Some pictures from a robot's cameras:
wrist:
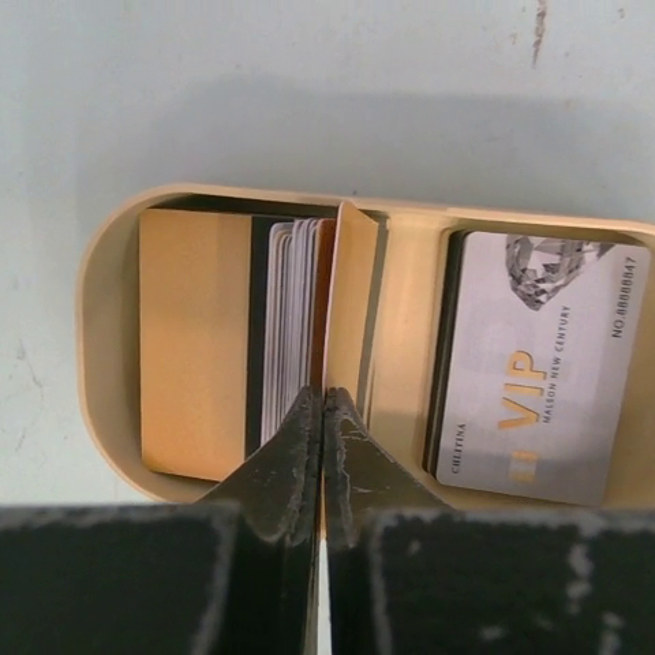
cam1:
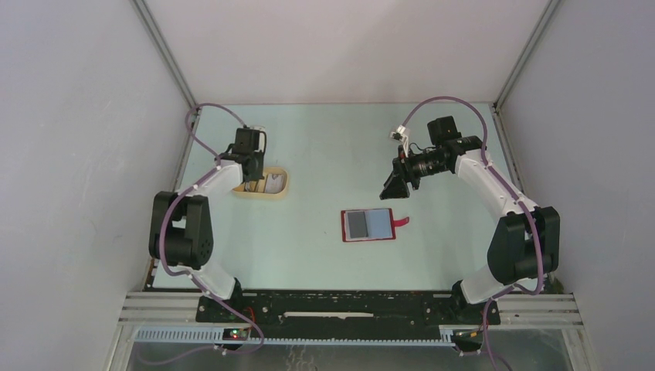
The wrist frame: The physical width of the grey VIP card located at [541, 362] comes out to 2.1 in.
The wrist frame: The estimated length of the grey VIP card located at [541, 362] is 3.1 in.
